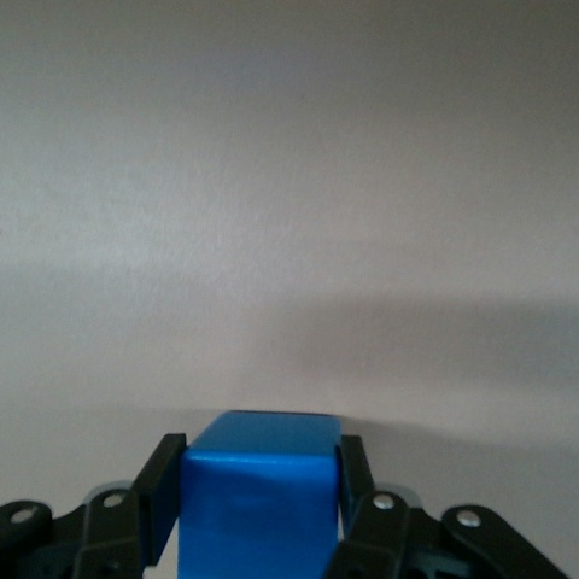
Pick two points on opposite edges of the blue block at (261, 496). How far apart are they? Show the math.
Physical size ≈ 4.6 cm
Edge pixels: (181, 494), (336, 498)
Size in the image = √((336 - 181)² + (498 - 494)²) = 155 px
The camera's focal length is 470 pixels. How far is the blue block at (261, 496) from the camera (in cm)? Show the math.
Distance = focal length · physical size / size in the image = 470 · 4.6 / 155 = 13.9 cm
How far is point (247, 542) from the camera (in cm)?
13.8
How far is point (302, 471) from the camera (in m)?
0.137
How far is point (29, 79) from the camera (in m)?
0.196
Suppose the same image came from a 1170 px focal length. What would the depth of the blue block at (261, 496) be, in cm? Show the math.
Distance = focal length · physical size / size in the image = 1170 · 4.6 / 155 = 34.7 cm
